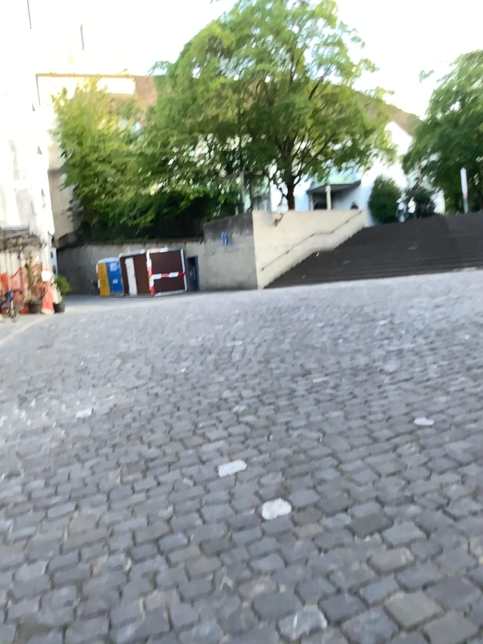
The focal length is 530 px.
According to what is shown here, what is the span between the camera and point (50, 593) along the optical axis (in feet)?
6.96

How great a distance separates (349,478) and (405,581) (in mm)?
856

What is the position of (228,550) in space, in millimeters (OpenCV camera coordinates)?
(-49, 999, 2262)

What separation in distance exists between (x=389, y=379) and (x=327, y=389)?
1.82 feet

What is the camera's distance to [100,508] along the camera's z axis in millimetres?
2812

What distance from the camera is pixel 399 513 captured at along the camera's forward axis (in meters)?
2.36

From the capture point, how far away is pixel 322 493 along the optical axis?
2.65 metres

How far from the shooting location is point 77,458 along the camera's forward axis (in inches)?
143

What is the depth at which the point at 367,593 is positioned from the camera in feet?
6.16

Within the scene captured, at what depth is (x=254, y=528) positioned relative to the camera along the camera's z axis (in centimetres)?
241

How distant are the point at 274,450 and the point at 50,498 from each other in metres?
1.32

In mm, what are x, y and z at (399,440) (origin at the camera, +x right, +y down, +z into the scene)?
(947, 743, 3172)

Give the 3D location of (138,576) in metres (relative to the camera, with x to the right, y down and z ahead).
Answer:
(-0.41, 1.06, 2.17)

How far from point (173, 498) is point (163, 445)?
0.82m

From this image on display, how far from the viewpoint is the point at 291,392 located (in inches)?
179

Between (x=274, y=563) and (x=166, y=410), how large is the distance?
2453 millimetres

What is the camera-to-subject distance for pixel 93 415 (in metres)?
4.73
